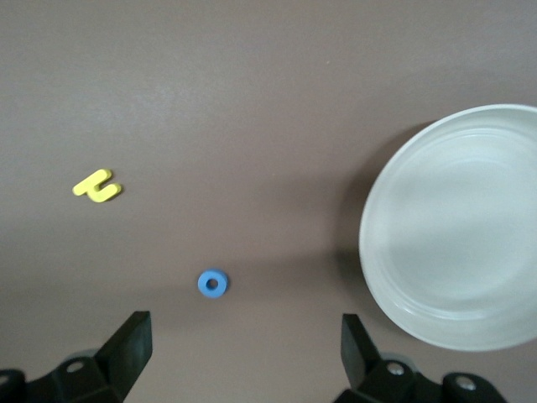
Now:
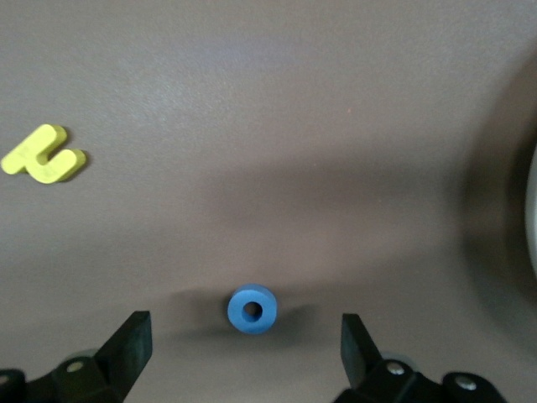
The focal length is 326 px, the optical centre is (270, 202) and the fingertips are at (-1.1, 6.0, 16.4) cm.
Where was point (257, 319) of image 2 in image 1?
[214, 289]
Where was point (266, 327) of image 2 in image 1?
[220, 294]
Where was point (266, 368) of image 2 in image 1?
[219, 319]
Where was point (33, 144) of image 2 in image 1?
[93, 180]
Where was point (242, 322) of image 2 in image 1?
[206, 290]
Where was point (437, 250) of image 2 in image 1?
[321, 250]
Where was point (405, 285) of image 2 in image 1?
[301, 272]
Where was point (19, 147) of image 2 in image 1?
[84, 180]
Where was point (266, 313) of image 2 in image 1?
[220, 286]
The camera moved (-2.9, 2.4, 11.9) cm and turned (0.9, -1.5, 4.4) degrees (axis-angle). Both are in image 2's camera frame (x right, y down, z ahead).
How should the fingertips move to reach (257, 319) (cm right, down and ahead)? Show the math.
Match in image 1: (214, 289)
Lens distortion: small
Corrected for the turn = (214, 289) rotated by (-0.9, 1.5, -4.4) degrees = (230, 298)
Disparity in x = 230 − 257 = -27 px
Pixels from centre = 230 − 270 = -40 px
Depth = (focal length × move right − pixels from centre × move ahead) ÷ disparity = (326 × (-2.9) − (-40) × 11.9) ÷ (-27) = (-945.4 − (-476)) ÷ (-27) = -469.4 ÷ (-27) = 17.4 cm
Right of the camera = (x − centre x) × depth ÷ focal length = (257 − 270) × 17.4 ÷ 326 = -0.7 cm
Down from the camera = (y − centre y) × depth ÷ focal length = (319 − 202) × 17.4 ÷ 326 = 6.2 cm
From the fingertips = (right, down, depth) − fingertips = (-0.7, 6.2, 17.4) − (-1.1, 6.0, 16.4) = (0.4, 0.2, 1.0) cm
Between the fingers? maybe
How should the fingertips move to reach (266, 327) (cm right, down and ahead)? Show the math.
Match in image 1: (220, 294)
Lens distortion: small, but the shift is too small to rely on once the turn is undone
Estimated depth ≈ 16.5 cm
Right of the camera = (x − centre x) × depth ÷ focal length = (266 − 270) × 16.5 ÷ 326 = -0.2 cm
Down from the camera = (y − centre y) × depth ÷ focal length = (327 − 202) × 16.5 ÷ 326 = 6.3 cm
From the fingertips = (right, down, depth) − fingertips = (-0.2, 6.3, 16.5) − (-1.1, 6.0, 16.4) = (0.9, 0.3, 0.1) cm
Between the fingers? yes
